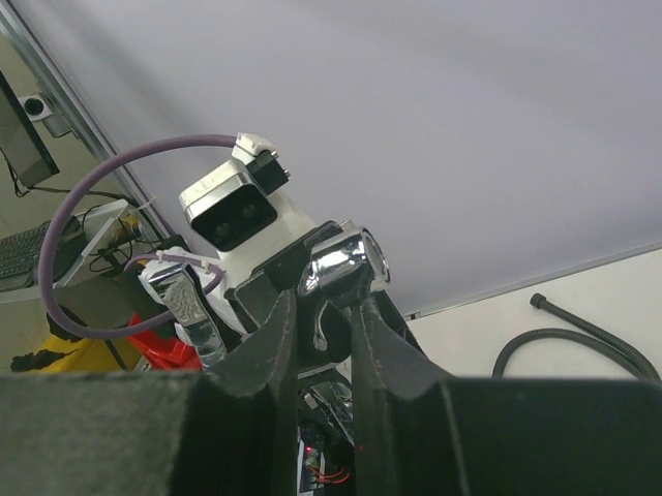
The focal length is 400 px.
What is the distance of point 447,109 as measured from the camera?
2.020 ft

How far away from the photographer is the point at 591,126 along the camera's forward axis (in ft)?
2.04

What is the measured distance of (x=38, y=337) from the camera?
8.078ft

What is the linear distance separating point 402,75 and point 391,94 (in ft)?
0.10

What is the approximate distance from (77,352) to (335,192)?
2.11 metres

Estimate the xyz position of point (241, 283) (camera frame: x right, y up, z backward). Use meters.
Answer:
(-0.049, -0.017, -0.219)

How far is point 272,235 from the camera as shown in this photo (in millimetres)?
235

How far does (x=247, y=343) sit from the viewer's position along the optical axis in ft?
0.32

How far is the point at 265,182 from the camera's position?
22.2cm

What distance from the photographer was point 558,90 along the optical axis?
595 millimetres

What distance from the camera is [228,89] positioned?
61.1 cm

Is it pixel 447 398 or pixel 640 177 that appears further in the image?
pixel 640 177

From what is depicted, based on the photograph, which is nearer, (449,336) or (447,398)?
(447,398)

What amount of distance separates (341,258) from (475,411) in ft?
0.33

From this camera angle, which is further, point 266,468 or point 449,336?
point 449,336

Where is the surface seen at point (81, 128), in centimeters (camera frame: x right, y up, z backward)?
(-39.8, 19.8, -63.4)

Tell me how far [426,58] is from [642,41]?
29.8cm
